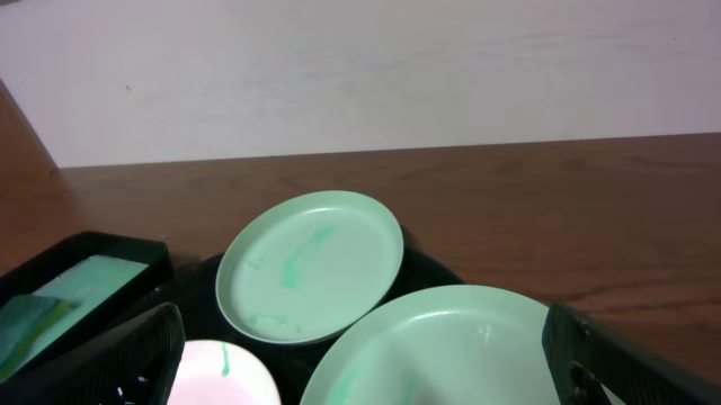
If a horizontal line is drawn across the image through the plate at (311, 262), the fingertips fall below it.
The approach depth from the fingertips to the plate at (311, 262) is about 0.235 m.
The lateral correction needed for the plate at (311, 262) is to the left.
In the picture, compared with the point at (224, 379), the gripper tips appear higher.
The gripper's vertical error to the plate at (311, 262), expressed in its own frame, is 0.136 m down.
